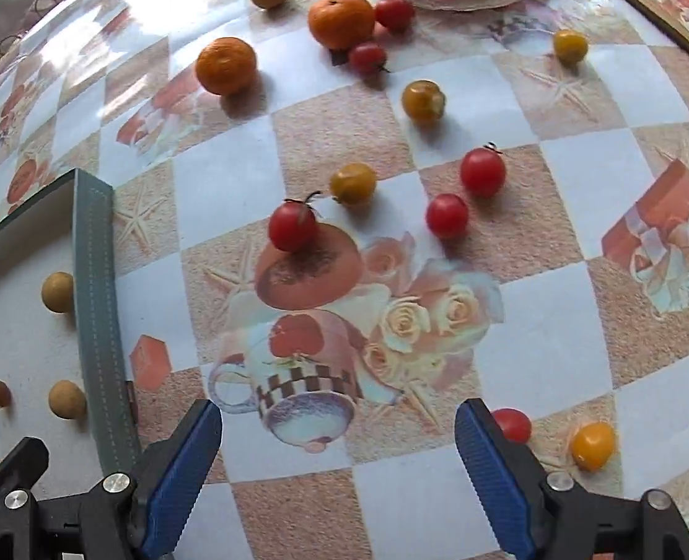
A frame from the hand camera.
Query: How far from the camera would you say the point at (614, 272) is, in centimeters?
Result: 15.0
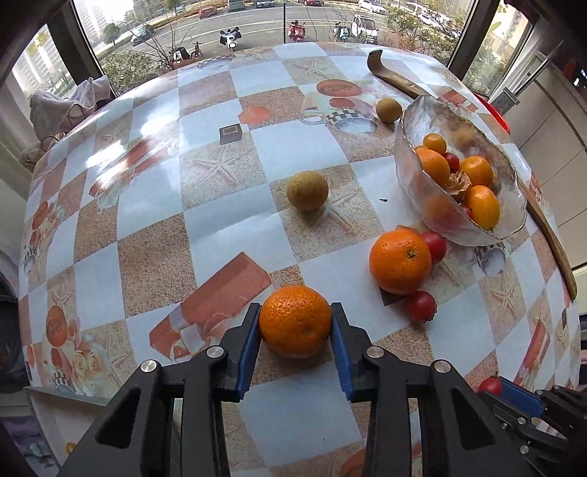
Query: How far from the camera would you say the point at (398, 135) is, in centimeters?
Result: 12.8
